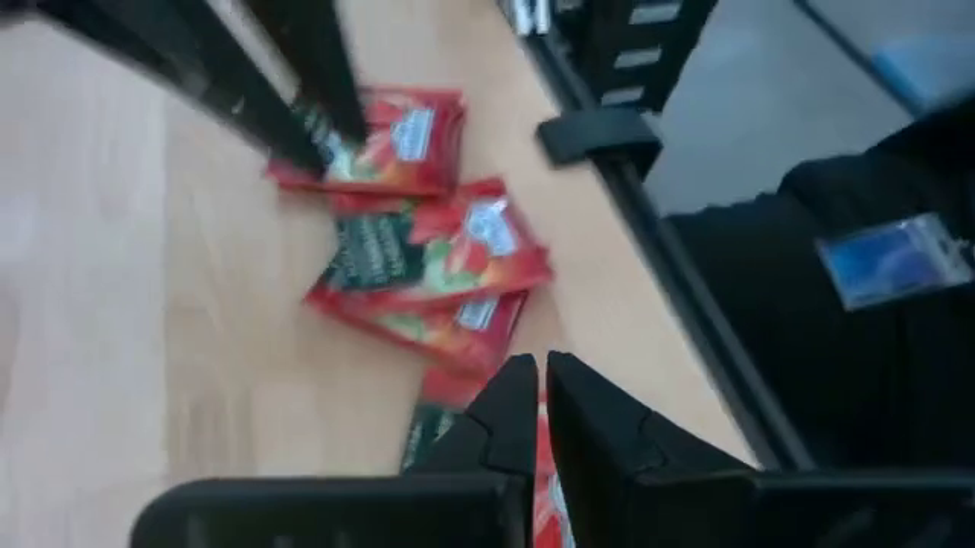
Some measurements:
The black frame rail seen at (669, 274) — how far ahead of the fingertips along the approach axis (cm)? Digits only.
9.7
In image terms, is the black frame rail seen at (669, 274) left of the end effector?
nope
